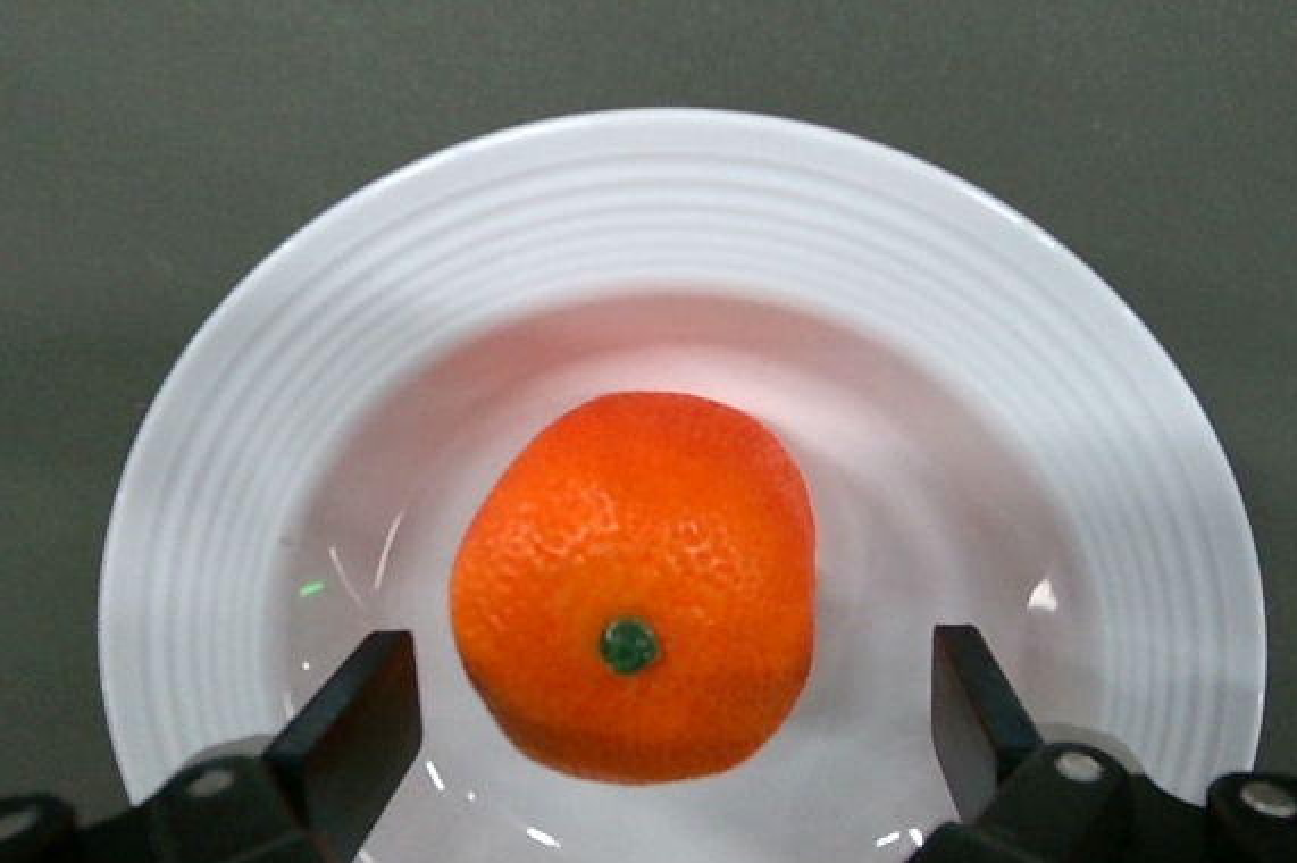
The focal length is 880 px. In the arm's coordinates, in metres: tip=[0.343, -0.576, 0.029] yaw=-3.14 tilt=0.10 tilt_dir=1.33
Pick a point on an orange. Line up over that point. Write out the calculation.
Orange: pixel (634, 584)
Going straight down, the gripper lands at: (678, 685)
Offset right in the picture ≈ -0.003 m
Offset up in the picture ≈ 0.036 m
Picture right, in the arm's axes = (cos(yaw), sin(yaw)) = (cos(-3.14), sin(-3.14)) = (-1.000, -0.002)
Picture up, in the arm's axes = (-sin(yaw), cos(yaw)) = (0.002, -1.000)
Move = offset right · picture right + offset up · picture up = -0.003 · (-1.000, -0.002) + 0.036 · (0.002, -1.000) = (0.003, -0.036) m
New position = tip + move = (0.343, -0.576) + (0.003, -0.036) = (0.346, -0.612) m
Length of the move = √(0.003² + (-0.036)²) = 0.036 m
Lined up before the move (within 0.02 m)? 0.036 ≥ 0.02, so no
